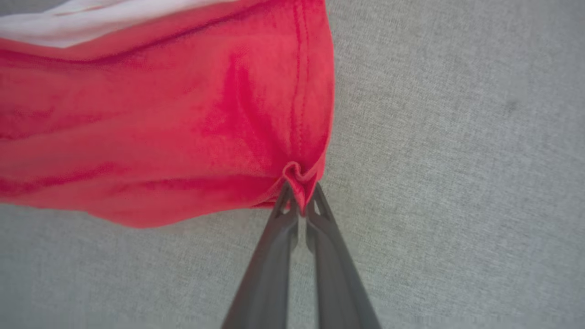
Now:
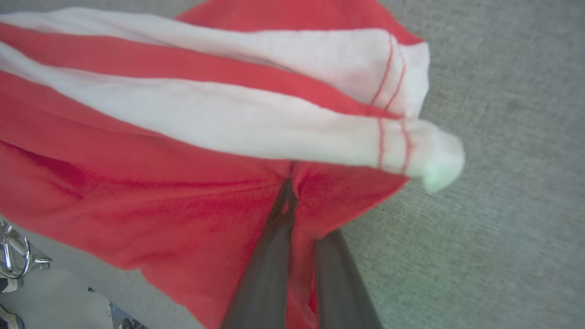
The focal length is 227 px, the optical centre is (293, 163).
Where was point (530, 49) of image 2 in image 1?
[366, 237]
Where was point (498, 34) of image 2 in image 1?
[348, 229]
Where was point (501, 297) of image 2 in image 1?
out of view
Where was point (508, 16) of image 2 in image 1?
[353, 219]
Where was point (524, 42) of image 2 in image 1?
[362, 234]
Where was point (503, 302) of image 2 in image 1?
out of view
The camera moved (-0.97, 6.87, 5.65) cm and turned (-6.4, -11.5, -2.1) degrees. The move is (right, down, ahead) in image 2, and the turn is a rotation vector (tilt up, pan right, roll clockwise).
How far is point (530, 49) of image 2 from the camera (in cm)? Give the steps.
Same point in image 1: (366, 237)
Lens distortion: too large to triangulate
Estimated depth ≈ 7.0 cm
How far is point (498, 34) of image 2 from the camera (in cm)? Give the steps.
Same point in image 1: (348, 229)
Lens distortion: too large to triangulate
Estimated depth ≈ 7.2 cm
